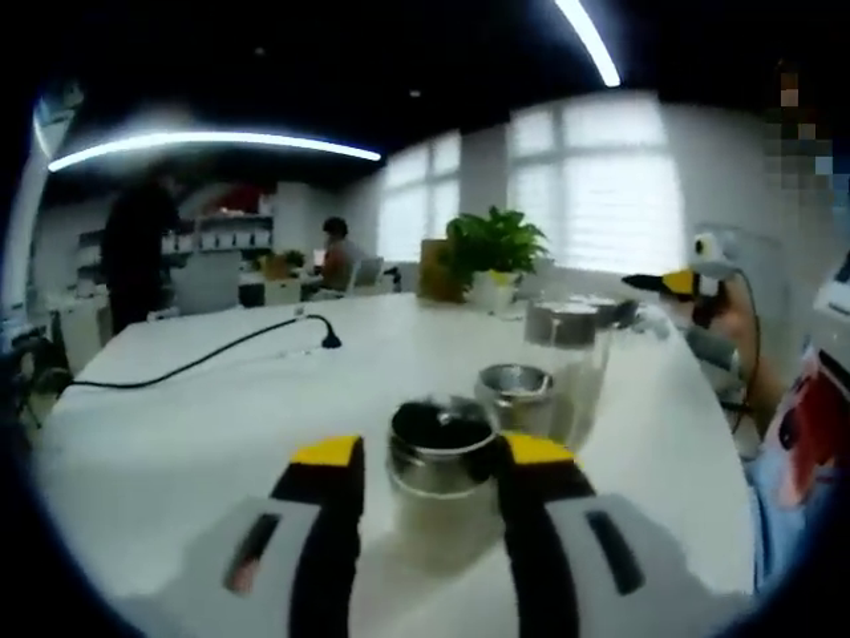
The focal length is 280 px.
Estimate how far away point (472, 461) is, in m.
0.085
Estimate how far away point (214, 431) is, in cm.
18.2
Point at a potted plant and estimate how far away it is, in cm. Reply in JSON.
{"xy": [492, 249], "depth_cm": 91.9}
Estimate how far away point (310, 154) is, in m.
3.843
